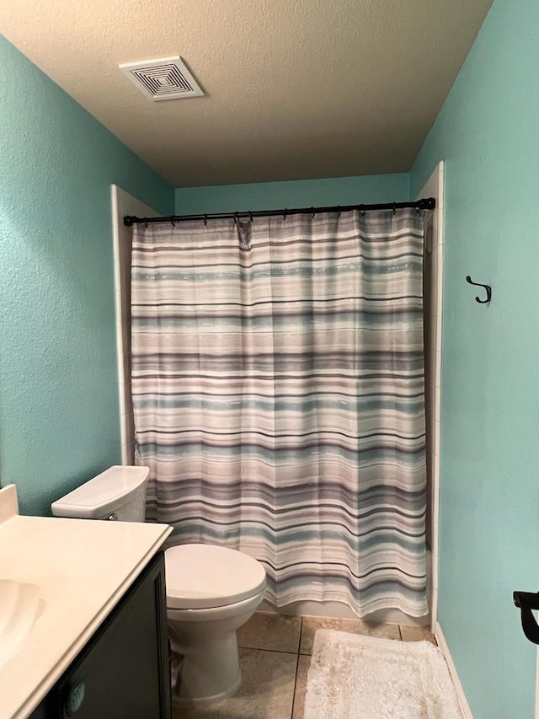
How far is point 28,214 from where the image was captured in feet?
4.50

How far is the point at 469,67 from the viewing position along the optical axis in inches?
52.9

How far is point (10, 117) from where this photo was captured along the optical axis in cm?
130

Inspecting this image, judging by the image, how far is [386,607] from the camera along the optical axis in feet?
6.24

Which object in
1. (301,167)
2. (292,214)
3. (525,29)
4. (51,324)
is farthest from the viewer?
(301,167)

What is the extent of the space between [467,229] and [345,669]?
1740 mm

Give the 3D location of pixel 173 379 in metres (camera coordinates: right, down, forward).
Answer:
(-0.46, 0.10, 1.97)

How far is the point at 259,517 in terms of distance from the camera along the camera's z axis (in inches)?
77.5

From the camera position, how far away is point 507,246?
1.07m

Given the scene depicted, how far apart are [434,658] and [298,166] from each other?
243 cm

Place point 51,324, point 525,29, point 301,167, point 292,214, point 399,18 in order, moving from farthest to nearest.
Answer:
point 301,167 → point 292,214 → point 51,324 → point 399,18 → point 525,29

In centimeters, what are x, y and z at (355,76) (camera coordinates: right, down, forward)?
(31, -101, 147)

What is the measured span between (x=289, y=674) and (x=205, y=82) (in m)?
2.29

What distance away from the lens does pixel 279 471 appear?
1908 millimetres

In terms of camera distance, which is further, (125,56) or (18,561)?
(125,56)

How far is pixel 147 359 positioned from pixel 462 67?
1687mm

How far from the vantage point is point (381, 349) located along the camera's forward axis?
5.94 feet

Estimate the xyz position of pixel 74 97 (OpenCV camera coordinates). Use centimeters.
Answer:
(-75, -101, 159)

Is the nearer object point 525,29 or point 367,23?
point 525,29

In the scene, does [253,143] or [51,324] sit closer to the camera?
[51,324]

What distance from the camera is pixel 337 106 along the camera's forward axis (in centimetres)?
167

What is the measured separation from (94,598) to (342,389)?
49.2 inches

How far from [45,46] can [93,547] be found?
1524 millimetres
